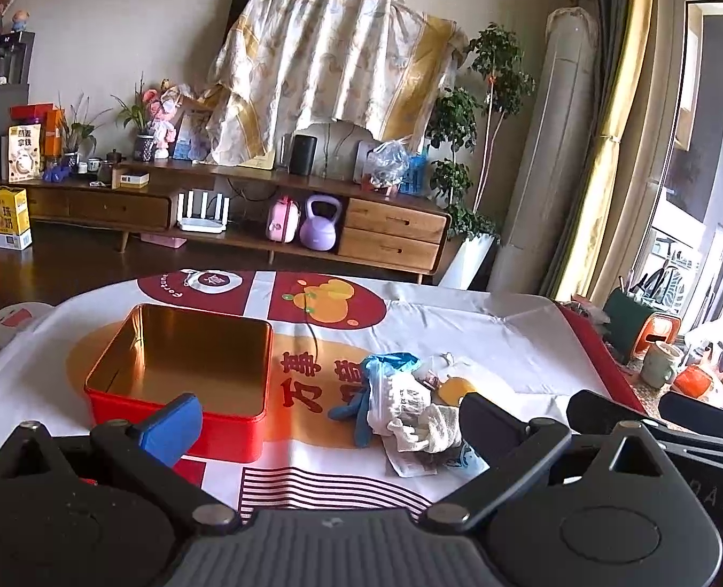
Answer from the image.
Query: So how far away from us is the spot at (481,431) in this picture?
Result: 12.0 centimeters
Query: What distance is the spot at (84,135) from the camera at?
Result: 175.2 centimeters
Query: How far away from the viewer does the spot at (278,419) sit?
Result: 42.4 centimeters
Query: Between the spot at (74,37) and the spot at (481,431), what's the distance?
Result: 264.6 centimeters
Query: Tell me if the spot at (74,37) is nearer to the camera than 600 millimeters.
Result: Nope
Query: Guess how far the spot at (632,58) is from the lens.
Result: 139.9 centimeters
